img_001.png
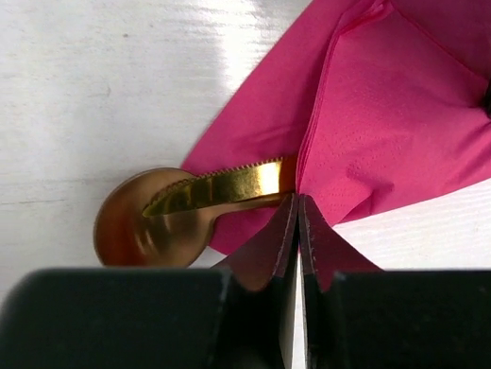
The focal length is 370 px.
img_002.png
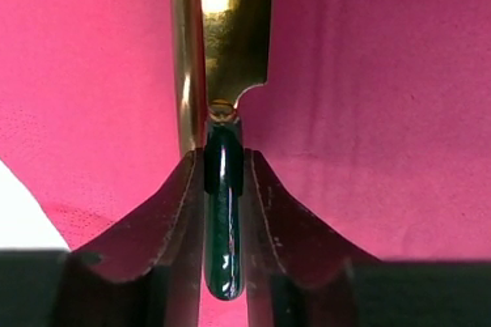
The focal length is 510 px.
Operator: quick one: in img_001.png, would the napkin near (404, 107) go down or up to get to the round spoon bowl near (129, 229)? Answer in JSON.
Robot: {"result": "down"}
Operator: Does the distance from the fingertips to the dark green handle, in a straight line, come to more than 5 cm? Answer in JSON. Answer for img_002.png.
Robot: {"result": false}
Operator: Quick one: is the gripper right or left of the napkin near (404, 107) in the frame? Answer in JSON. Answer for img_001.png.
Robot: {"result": "left"}
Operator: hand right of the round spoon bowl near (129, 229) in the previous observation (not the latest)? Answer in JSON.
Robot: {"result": true}
